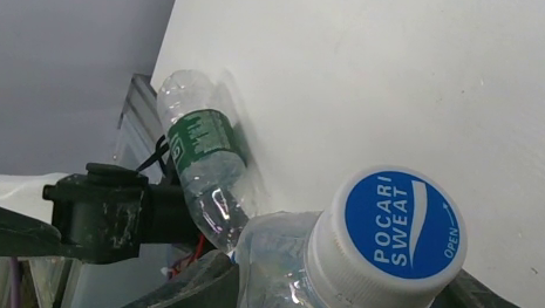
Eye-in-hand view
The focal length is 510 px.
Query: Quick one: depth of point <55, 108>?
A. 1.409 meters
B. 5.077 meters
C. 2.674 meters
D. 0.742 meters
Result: D
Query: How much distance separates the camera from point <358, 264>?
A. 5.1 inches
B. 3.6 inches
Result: B
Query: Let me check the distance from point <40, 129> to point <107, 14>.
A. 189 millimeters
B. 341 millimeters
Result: A
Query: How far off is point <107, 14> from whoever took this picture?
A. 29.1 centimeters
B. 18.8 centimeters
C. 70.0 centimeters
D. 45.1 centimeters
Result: C
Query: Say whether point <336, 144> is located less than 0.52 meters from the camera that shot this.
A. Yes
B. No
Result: A
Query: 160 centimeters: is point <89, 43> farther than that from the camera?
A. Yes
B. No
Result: B
